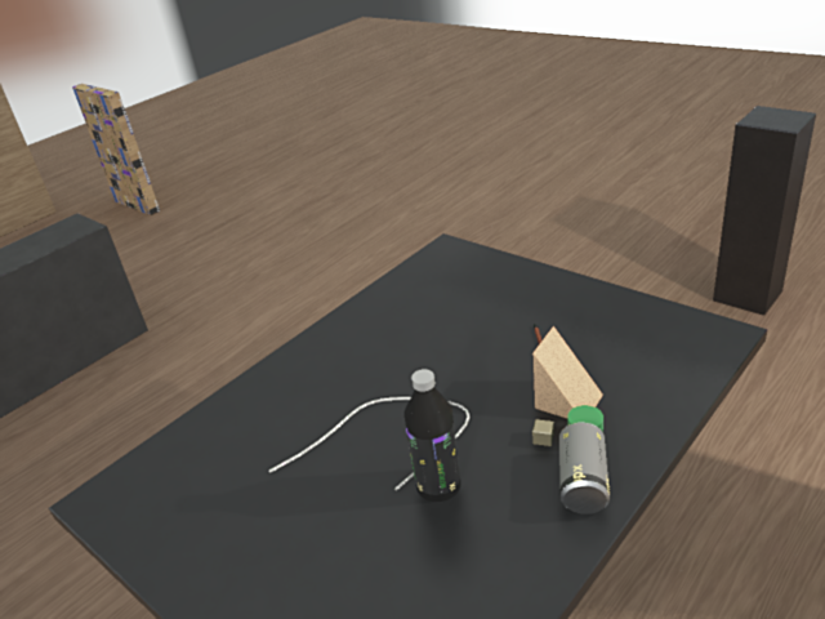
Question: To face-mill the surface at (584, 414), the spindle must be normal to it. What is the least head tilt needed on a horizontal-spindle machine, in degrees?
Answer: 90

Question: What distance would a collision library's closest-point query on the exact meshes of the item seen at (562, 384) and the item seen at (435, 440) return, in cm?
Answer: 18.8

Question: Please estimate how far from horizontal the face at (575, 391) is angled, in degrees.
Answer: 53

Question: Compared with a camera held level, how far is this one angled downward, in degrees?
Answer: 34

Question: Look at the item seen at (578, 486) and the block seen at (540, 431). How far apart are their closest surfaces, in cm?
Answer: 2.0

